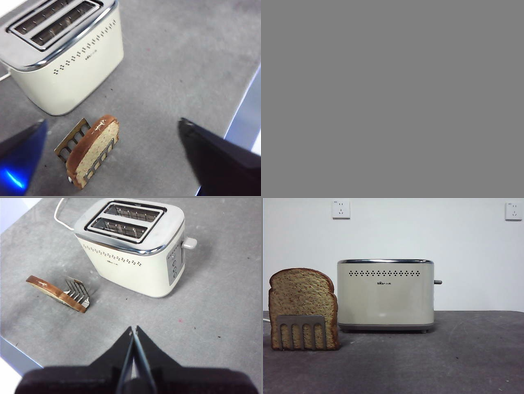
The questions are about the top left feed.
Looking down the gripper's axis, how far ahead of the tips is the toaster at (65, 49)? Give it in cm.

24.8 centimetres

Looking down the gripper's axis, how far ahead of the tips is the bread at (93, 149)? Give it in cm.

14.9 centimetres

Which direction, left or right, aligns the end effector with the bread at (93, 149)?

left

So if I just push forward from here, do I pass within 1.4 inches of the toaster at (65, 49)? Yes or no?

no

